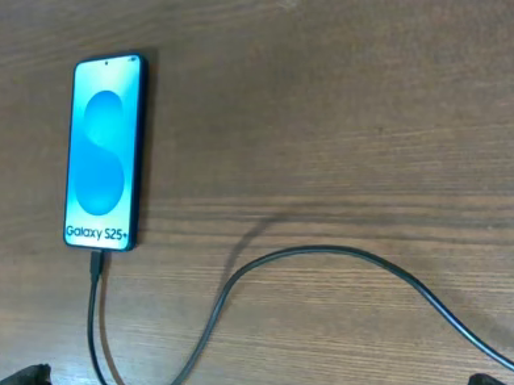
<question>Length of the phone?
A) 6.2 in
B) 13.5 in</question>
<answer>A) 6.2 in</answer>
